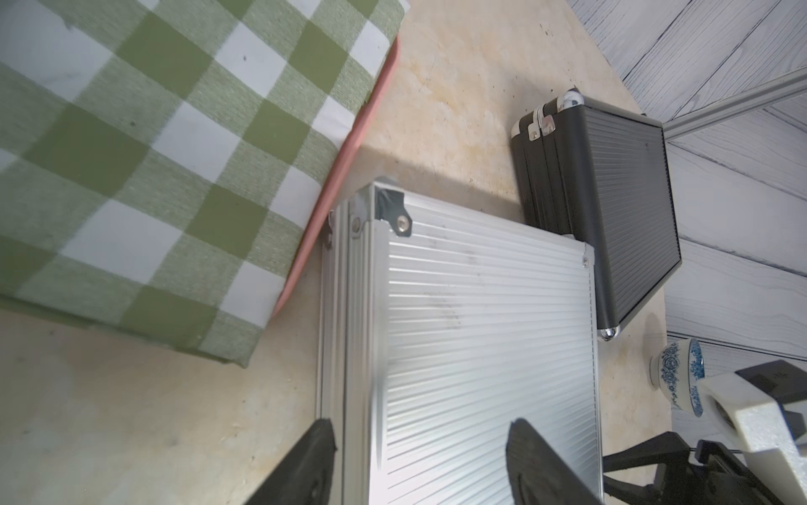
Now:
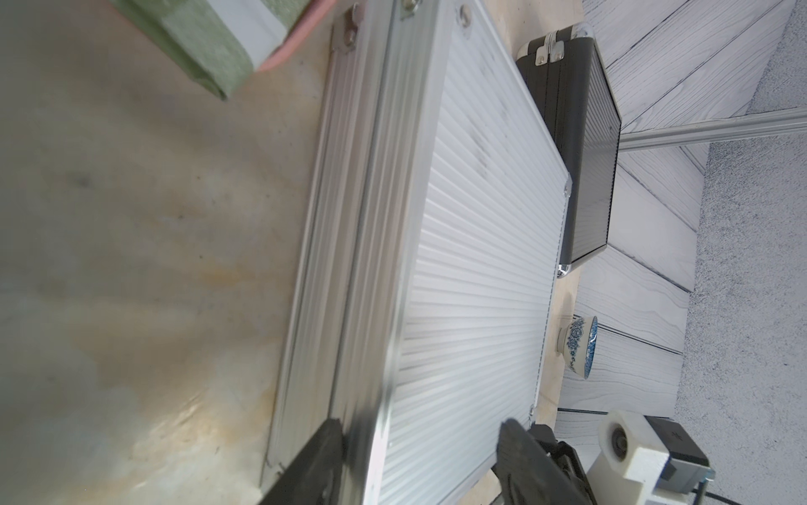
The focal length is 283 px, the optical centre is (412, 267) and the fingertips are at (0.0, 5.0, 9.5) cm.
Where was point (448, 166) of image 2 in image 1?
[409, 347]
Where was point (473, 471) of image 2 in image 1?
out of view
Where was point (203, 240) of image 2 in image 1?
[253, 444]
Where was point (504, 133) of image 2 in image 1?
[475, 273]
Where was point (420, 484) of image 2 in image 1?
out of view
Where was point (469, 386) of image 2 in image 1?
out of view
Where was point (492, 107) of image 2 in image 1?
[453, 263]
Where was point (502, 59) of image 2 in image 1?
[456, 218]
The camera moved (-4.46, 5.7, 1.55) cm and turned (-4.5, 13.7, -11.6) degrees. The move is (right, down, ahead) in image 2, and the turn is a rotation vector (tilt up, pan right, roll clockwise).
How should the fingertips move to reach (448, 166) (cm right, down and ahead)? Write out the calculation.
Same point in image 1: (409, 347)
Lens distortion: small, but non-square pixels can throw off triangulation
Depth ≈ 10.7 cm
Right of the camera ≈ 1.3 cm
Down from the camera ≈ -3.6 cm
From the fingertips = (right, down, depth) - fingertips = (1.3, -3.6, 10.7) - (0.0, 5.0, 9.5) = (1.3, -8.6, 1.2) cm
If I closed now, would that point be between the fingertips? no
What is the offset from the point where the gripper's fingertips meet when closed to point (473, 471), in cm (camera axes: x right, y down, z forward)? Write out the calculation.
Same point in image 1: out of view, so can't triangulate
Depth ≈ 15.7 cm
Right of the camera ≈ 3.3 cm
Down from the camera ≈ 10.6 cm
From the fingertips = (right, down, depth) - fingertips = (3.3, 10.6, 15.7) - (0.0, 5.0, 9.5) = (3.3, 5.6, 6.2) cm
If I closed now, would that point be between the fingertips? no
